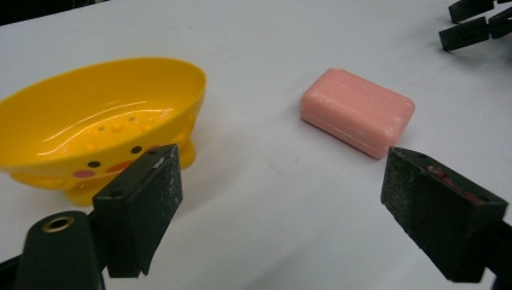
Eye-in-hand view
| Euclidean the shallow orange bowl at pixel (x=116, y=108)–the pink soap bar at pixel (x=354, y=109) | 17.0 cm |
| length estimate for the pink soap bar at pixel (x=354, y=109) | 7.4 cm |
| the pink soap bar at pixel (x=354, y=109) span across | 5.2 cm |
